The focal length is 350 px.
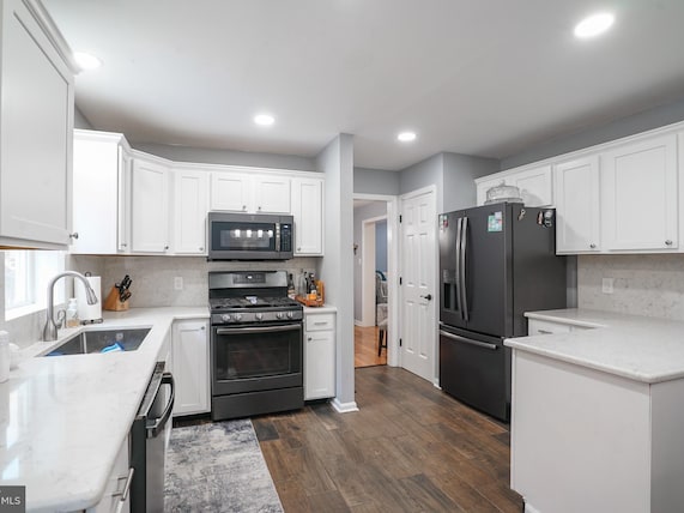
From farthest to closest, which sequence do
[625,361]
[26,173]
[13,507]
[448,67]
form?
[448,67] > [625,361] > [26,173] > [13,507]

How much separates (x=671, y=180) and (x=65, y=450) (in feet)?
11.2

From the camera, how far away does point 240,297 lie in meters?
3.46

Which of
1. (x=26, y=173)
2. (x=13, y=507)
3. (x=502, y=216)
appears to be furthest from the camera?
(x=502, y=216)

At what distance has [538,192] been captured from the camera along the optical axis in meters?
3.29

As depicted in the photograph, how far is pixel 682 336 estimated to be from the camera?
2146 millimetres

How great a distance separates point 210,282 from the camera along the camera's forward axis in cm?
340

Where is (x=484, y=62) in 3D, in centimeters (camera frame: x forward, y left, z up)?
(213, -83, 114)

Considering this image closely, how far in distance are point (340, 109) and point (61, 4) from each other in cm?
172

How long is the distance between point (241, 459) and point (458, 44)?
2870mm

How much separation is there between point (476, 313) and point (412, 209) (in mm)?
1602

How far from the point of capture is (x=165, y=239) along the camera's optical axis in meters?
3.08

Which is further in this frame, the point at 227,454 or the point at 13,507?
the point at 227,454

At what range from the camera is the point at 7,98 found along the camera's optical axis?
0.99 metres

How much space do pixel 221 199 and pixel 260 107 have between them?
1.01m

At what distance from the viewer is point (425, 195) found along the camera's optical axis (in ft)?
13.4

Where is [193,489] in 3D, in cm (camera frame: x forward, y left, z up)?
(205, 88, -137)

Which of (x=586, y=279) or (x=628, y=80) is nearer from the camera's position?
(x=628, y=80)

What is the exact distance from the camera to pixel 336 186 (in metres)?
3.32

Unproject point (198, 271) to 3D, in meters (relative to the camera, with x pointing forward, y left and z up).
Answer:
(3.52, 1.46, -0.15)

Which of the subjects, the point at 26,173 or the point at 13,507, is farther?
the point at 26,173

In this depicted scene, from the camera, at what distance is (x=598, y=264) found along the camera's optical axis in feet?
10.3

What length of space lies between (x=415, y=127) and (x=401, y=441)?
2561 mm
